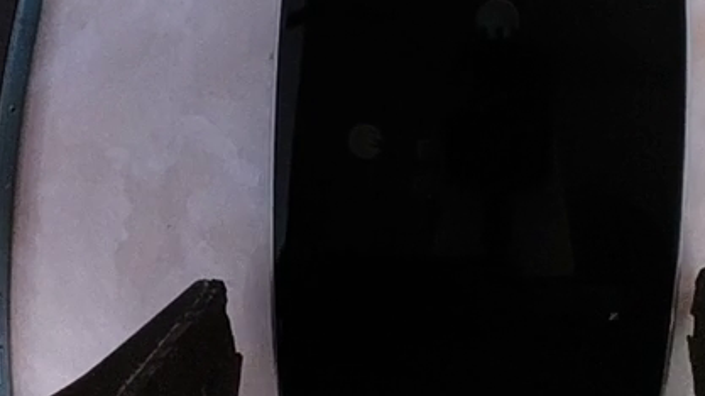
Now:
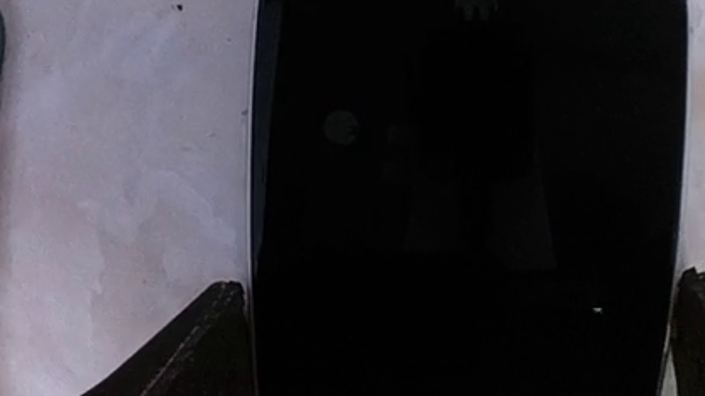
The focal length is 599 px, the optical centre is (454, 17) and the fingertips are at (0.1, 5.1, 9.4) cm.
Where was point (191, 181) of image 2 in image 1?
[218, 124]
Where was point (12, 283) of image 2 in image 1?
[38, 234]
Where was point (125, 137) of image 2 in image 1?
[156, 85]
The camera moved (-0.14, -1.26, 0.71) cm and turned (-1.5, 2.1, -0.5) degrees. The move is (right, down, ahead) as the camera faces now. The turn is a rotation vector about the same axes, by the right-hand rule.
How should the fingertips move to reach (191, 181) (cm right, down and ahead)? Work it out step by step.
Same point in image 1: (218, 124)
Lens distortion: too large to triangulate
Depth by eye ≈ 10.0 cm
Right of the camera ≈ -4.8 cm
Down from the camera ≈ 3.0 cm
From the fingertips = (right, down, depth) - fingertips = (-4.8, 3.0, 10.0) - (0.1, 5.1, 9.4) = (-4.9, -2.1, 0.6) cm
Between the fingers? maybe
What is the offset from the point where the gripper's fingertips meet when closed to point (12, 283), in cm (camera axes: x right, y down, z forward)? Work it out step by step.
Same point in image 1: (38, 234)
Lens distortion: too large to triangulate
Depth by eye ≈ 9.7 cm
Right of the camera ≈ -9.7 cm
Down from the camera ≈ 5.8 cm
From the fingertips = (right, down, depth) - fingertips = (-9.7, 5.8, 9.7) - (0.1, 5.1, 9.4) = (-9.8, 0.7, 0.3) cm
Between the fingers? no
